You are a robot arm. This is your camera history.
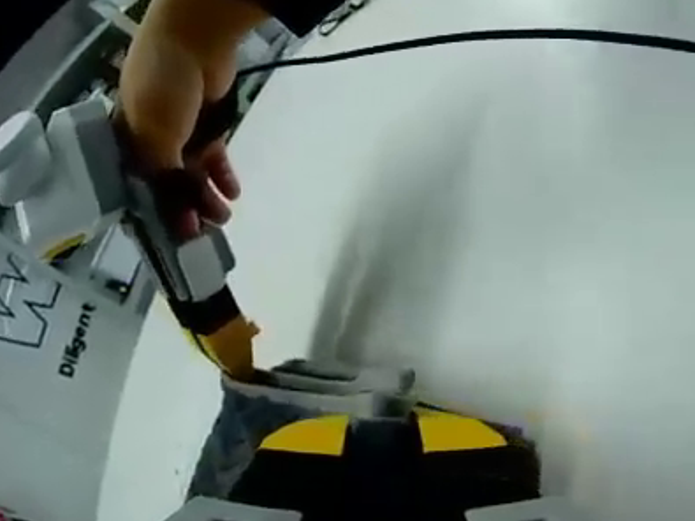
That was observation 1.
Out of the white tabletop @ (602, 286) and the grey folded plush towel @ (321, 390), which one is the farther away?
That would be the grey folded plush towel.
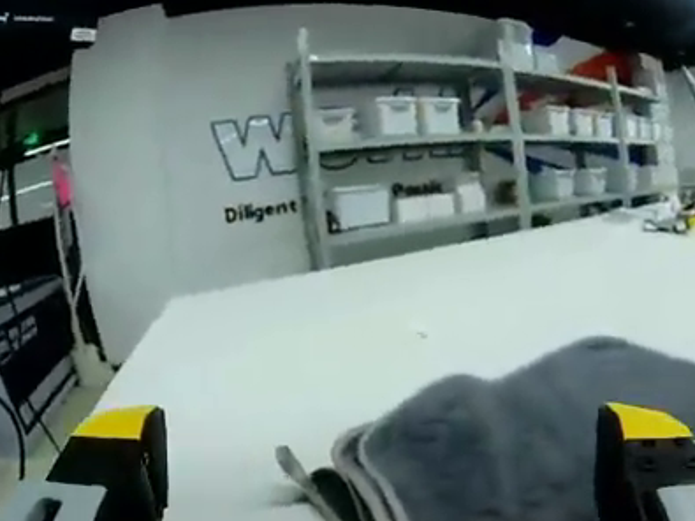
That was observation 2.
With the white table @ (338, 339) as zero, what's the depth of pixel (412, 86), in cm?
Around 229.3 centimetres, I think.
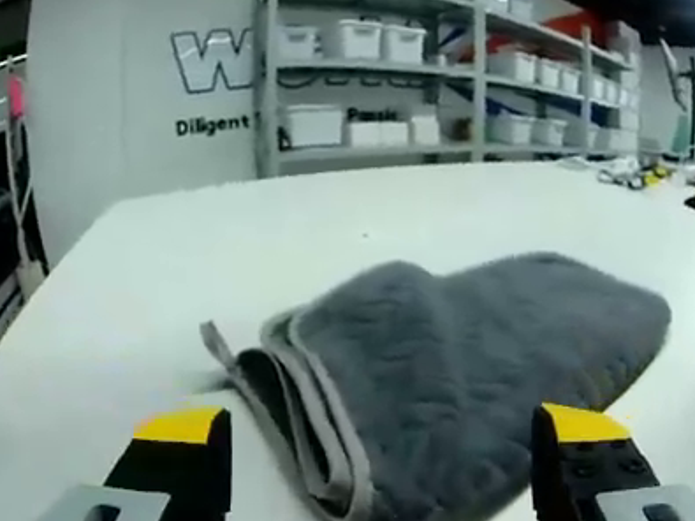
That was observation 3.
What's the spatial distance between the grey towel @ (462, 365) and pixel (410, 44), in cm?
244.7 centimetres or so.
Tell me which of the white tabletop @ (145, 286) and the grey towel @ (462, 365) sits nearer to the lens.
The grey towel, by the look of it.
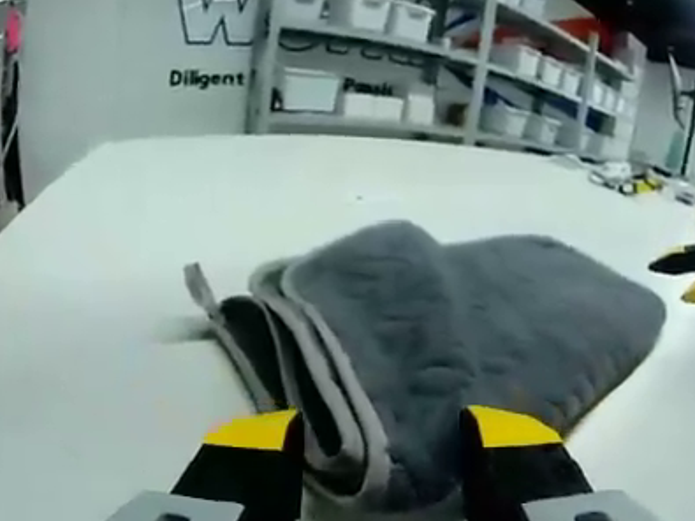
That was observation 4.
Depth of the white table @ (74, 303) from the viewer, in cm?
22.2 centimetres.
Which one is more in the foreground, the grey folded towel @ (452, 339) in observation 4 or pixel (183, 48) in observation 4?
The nearer one is the grey folded towel @ (452, 339) in observation 4.
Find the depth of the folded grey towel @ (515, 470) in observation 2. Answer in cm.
The folded grey towel @ (515, 470) in observation 2 sits about 19.7 centimetres away.
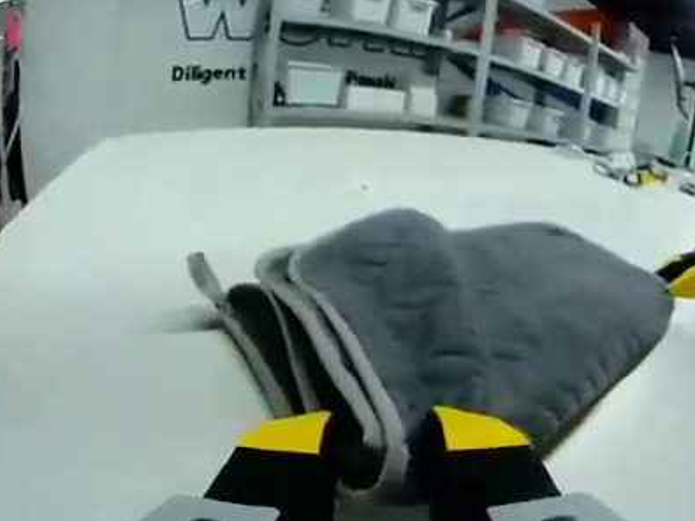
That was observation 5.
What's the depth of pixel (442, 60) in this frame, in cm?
The camera is 283.0 centimetres from pixel (442, 60).
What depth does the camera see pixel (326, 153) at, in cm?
It's 68.6 centimetres away.
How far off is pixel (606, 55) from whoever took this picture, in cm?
It's roughly 290.5 centimetres from the lens.
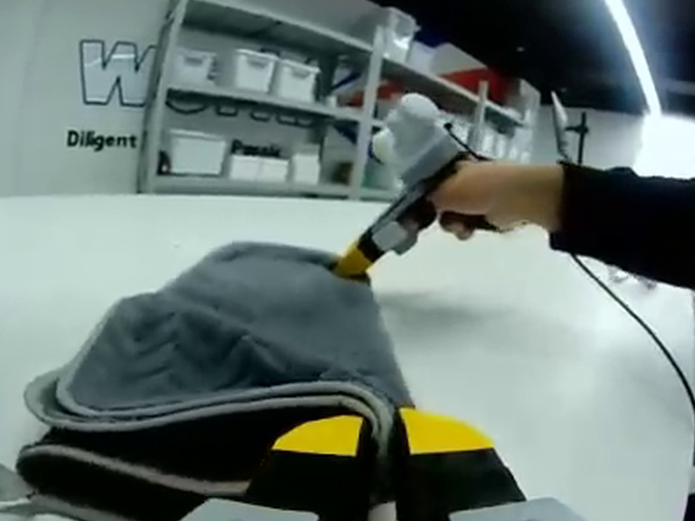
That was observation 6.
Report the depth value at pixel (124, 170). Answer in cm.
That's 226.0 centimetres.
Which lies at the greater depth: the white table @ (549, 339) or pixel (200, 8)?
Farther: pixel (200, 8)
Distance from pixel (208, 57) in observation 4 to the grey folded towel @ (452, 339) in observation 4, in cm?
Close to 264.8 centimetres.
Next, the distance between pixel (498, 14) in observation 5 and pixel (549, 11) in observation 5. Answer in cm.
Around 102.7 centimetres, point to point.
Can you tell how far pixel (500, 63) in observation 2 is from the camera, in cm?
The depth is 234.9 centimetres.
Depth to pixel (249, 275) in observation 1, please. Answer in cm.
It's roughly 44.2 centimetres from the lens.
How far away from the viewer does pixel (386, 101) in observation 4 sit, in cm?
Around 251.3 centimetres.
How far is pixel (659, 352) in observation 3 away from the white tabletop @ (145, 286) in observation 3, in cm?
Close to 52.3 centimetres.
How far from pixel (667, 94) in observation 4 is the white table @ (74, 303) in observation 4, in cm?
My estimate is 627.6 centimetres.
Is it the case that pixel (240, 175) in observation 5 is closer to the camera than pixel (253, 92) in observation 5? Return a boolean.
True
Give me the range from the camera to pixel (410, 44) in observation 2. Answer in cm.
Its depth is about 282.5 centimetres.
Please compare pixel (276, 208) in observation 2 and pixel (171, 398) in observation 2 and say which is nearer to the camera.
Should be pixel (171, 398) in observation 2.
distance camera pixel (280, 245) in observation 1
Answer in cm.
It's about 41.1 centimetres away.
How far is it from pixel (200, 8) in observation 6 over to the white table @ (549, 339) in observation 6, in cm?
Somewhere around 248.2 centimetres.
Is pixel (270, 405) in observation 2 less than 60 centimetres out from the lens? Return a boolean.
True
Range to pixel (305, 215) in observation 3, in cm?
About 63.8 centimetres.
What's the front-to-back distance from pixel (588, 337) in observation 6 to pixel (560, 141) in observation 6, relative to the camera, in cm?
Something like 144.5 centimetres.
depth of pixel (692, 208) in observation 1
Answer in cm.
It's roughly 11.2 centimetres from the lens.
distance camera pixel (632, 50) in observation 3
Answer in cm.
That's 323.8 centimetres.
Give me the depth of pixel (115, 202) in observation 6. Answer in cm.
Its depth is about 76.1 centimetres.
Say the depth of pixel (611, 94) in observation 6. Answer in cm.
It's 400.9 centimetres away.
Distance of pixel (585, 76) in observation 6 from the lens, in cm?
387.4 centimetres.
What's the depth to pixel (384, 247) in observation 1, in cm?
The camera is 26.9 centimetres from pixel (384, 247) in observation 1.
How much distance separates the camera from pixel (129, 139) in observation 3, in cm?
215.0 centimetres, roughly.
